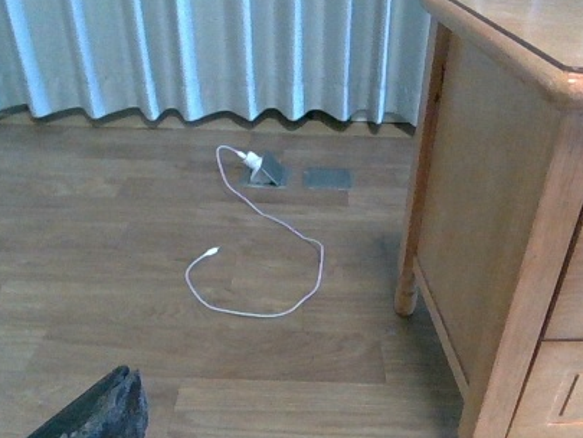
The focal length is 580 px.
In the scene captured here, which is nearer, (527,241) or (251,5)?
(527,241)

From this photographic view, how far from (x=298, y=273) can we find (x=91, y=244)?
1.478 feet

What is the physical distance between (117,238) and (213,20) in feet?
2.60

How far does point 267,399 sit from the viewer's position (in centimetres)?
82.6

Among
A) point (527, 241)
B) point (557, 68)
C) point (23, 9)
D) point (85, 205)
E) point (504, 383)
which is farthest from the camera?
point (23, 9)

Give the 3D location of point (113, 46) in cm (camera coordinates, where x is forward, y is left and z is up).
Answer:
(175.4, 52.1, 50.0)

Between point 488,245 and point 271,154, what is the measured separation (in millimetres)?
1169

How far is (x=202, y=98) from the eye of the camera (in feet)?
6.06

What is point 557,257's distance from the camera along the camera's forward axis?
0.47m

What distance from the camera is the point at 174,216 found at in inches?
52.73

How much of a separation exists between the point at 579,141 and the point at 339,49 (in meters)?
1.42

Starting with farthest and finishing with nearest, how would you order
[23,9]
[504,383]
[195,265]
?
1. [23,9]
2. [195,265]
3. [504,383]

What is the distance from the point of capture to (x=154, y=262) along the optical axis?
3.820 feet

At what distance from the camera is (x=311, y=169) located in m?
1.60

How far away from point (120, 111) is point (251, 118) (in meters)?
0.41

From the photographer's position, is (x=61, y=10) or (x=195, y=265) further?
(x=61, y=10)

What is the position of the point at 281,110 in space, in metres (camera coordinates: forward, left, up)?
(1.867, 0.030, 0.341)

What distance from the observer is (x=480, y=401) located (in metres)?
0.58

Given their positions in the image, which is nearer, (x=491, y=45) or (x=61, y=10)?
(x=491, y=45)

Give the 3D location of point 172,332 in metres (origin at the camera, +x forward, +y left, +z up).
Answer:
(0.967, 0.202, -0.192)

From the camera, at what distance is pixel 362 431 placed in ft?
2.52

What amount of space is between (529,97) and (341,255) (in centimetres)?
74.4

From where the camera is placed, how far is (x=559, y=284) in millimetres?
494
